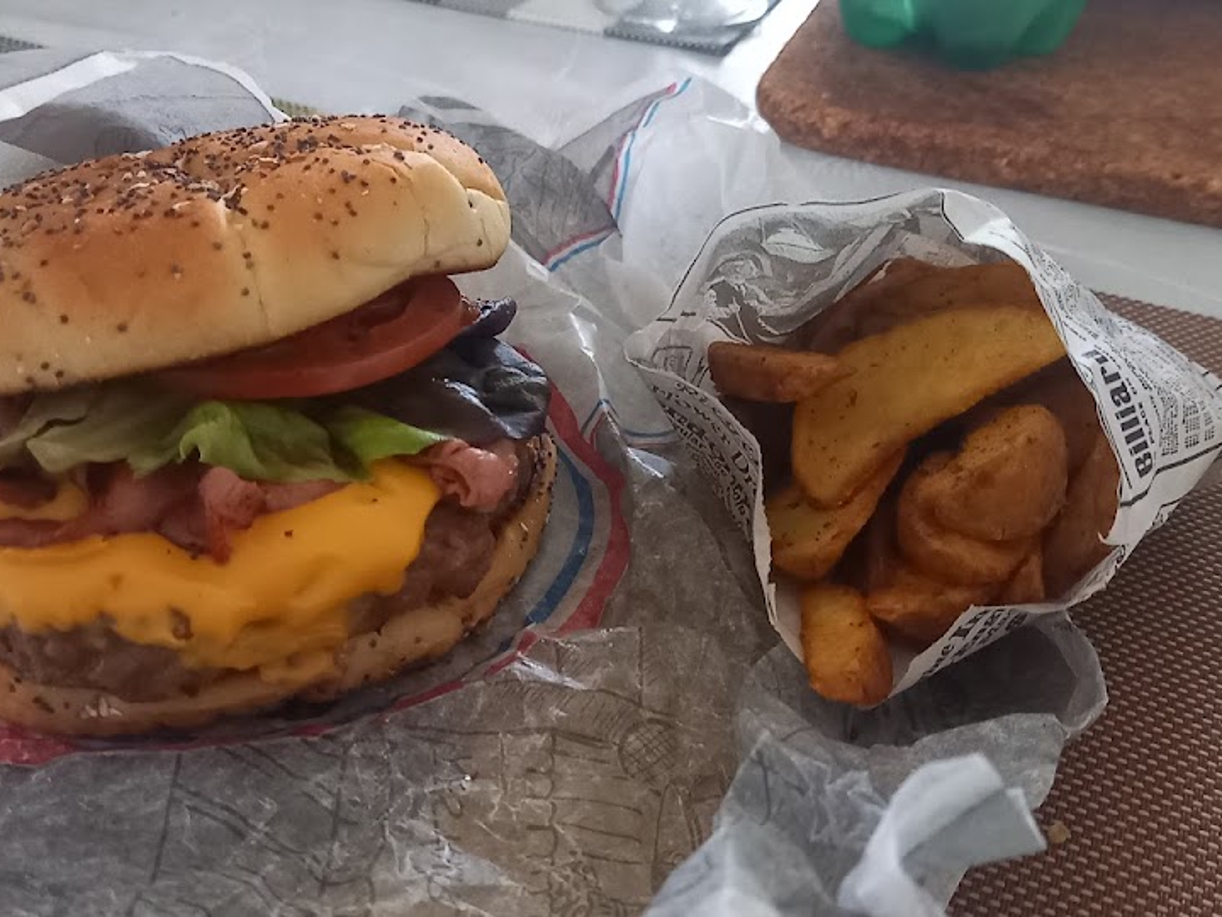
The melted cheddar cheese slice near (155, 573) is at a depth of 27.0 centimetres.
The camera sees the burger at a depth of 27.3 centimetres.
